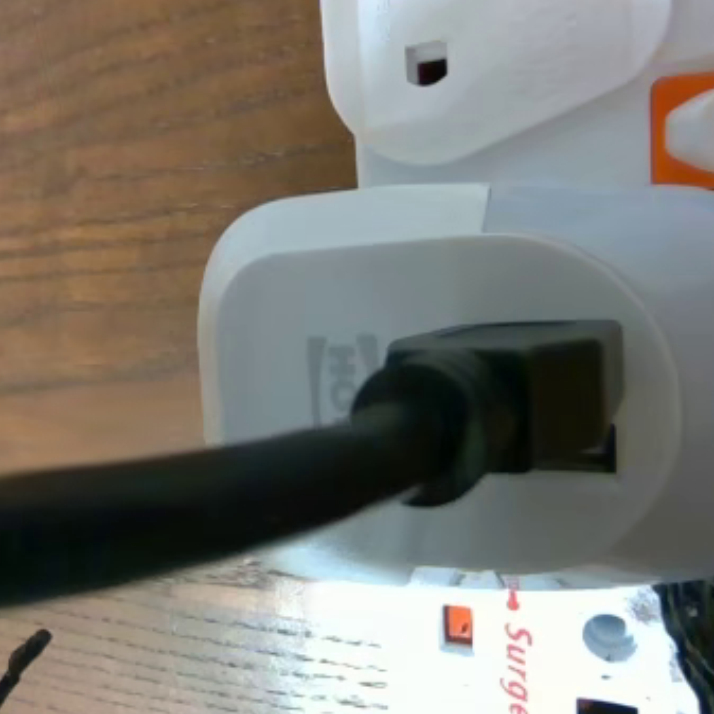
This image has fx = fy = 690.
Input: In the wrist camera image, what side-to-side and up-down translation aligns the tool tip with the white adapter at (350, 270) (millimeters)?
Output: 6 mm right, then 47 mm up
